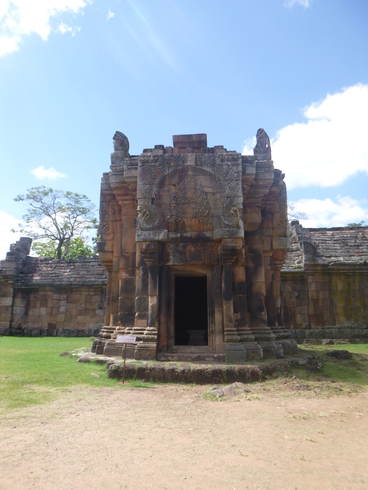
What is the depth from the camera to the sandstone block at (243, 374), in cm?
643.8
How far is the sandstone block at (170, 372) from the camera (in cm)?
654.7
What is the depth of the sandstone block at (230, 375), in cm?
643.4
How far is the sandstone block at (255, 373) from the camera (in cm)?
644.1
